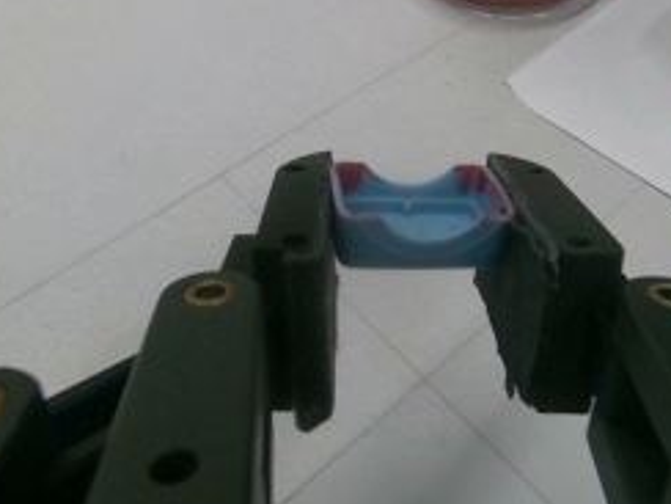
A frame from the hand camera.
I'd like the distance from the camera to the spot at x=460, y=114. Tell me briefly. Approximately 7.9 in.
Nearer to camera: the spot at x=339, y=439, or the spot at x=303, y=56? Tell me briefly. The spot at x=339, y=439 is nearer.
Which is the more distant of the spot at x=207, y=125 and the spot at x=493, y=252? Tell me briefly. The spot at x=207, y=125.
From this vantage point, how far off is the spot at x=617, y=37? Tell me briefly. The depth is 8.6 in.
